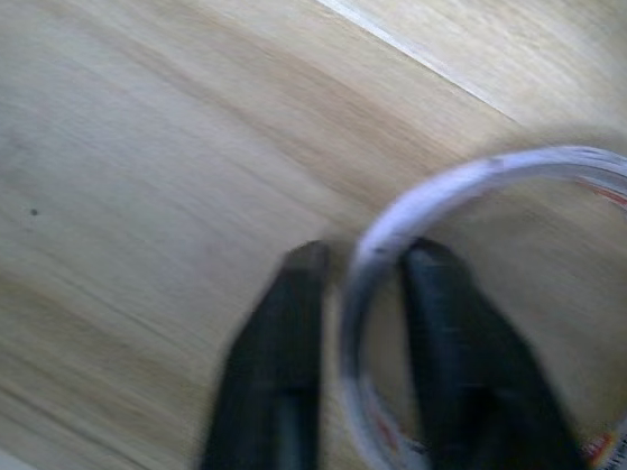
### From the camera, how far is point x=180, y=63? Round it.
10 centimetres

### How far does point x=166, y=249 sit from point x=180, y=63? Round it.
4 centimetres

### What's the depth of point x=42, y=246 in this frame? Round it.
11 centimetres

